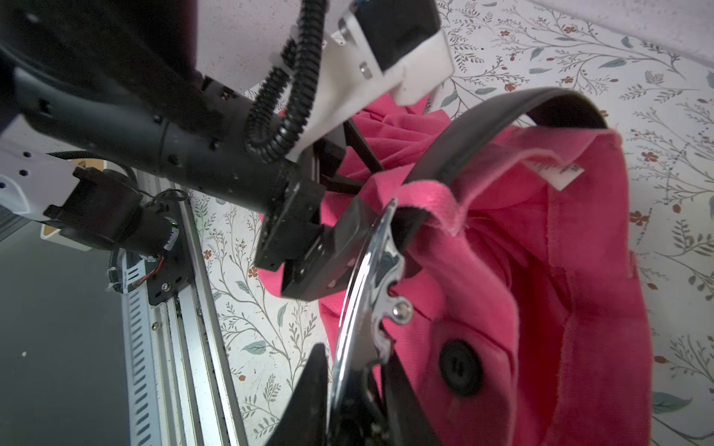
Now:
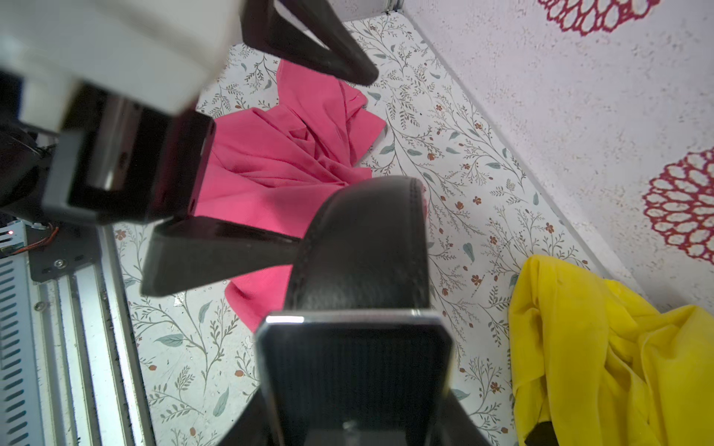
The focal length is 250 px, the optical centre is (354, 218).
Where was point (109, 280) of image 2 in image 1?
[202, 296]
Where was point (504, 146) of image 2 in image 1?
[623, 35]
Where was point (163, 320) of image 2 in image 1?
[246, 328]
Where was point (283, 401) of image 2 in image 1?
on the gripper
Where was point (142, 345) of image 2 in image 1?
[232, 355]
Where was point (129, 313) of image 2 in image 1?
[219, 325]
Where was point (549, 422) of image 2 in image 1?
out of view
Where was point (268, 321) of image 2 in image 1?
moved
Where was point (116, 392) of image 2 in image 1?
[215, 405]
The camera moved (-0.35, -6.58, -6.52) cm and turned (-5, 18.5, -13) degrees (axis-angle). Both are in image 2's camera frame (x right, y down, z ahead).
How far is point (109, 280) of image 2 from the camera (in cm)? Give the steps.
In image 1: (202, 296)
Lens distortion: small
Corrected for the turn = (202, 296) rotated by (5, -18.5, 13) degrees = (46, 236)
Parallax in x = 46 − 109 = -63 px
Pixels from centre = 46 − 354 = -308 px
Depth = (focal length × move right − pixels from centre × move ahead) ÷ parallax = (250 × (-0.35) − (-308) × (-6.52)) ÷ (-63) = (-87.5 − 2008.16) ÷ (-63) = -2095.66 ÷ (-63) = 33.3 cm
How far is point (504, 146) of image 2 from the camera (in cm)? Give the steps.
In image 1: (623, 35)
Lens distortion: small, but non-square pixels can throw off triangulation
Estimated depth ≈ 53.9 cm
